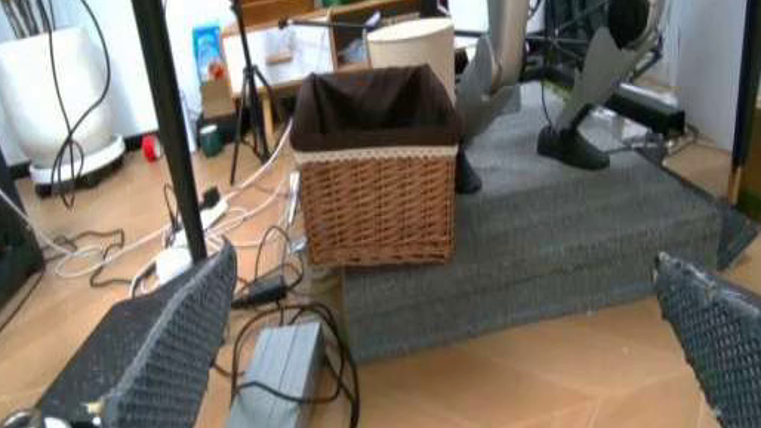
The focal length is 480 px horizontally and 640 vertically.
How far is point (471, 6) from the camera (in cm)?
222.4
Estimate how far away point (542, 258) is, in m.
0.94
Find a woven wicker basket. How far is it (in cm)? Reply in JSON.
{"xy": [378, 206], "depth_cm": 92.1}
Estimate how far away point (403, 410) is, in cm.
85.7
